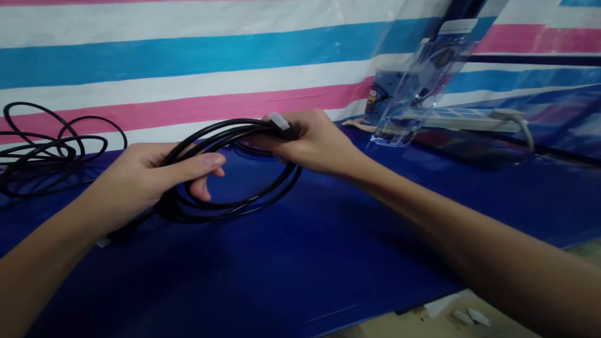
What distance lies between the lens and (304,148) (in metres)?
0.173

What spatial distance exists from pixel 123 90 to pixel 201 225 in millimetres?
361

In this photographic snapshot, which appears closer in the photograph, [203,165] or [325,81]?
[203,165]

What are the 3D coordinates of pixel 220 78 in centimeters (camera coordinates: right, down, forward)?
(-14.7, -22.8, 35.0)

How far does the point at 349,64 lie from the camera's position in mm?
452

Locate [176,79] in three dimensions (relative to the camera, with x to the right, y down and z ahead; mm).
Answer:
(-225, -223, 320)

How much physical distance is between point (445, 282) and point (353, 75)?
18.03 inches

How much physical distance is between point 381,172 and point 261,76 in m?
0.333

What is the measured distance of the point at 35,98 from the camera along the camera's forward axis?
0.236 m

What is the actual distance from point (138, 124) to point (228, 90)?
0.205m

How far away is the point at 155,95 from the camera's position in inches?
12.33

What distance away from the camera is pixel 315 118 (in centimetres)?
16.9

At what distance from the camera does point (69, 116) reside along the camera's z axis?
270 millimetres

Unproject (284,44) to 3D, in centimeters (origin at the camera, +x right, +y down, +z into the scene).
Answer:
(-2.9, -30.5, 36.8)

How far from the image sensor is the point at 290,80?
0.408m

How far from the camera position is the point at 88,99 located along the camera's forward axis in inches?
10.72

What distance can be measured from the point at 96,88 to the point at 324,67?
44.6 cm

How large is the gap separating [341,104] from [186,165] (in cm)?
49.2

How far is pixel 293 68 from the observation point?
1.328 ft
